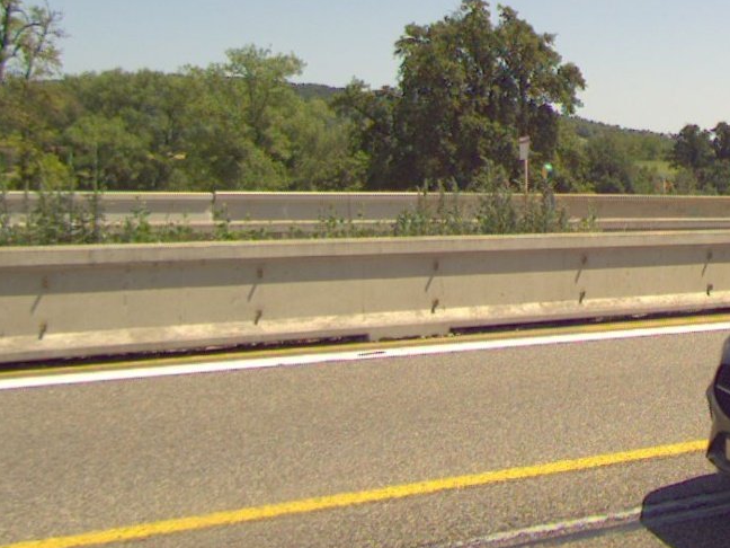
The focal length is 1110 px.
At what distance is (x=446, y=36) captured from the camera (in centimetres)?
5708

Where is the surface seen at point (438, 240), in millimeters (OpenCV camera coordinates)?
(633, -267, 9468)

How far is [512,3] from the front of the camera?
2416 inches

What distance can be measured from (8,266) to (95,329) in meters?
0.71

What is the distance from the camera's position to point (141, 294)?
339 inches

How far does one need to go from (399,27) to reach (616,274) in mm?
55370

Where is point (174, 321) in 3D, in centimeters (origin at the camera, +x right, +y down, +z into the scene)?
(-135, 32, 873)

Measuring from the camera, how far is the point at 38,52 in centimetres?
4448

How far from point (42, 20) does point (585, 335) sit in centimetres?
4269

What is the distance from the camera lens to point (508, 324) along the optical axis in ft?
31.3

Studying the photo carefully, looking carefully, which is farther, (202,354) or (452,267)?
(452,267)

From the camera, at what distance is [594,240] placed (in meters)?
10.1

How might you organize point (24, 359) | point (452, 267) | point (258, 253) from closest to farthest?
point (24, 359) → point (258, 253) → point (452, 267)

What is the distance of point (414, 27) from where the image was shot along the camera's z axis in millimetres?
63936

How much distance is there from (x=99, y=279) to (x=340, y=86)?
183 ft

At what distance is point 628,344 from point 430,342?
1.54 meters

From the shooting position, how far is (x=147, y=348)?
862 centimetres

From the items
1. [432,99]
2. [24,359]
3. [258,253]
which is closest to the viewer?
[24,359]

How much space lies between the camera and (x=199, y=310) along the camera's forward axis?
881 centimetres

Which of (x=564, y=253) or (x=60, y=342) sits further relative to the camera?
(x=564, y=253)

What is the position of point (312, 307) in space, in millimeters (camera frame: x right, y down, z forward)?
(-377, 248, 9106)

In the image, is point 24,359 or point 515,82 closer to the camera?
point 24,359

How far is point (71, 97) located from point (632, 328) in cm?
3909
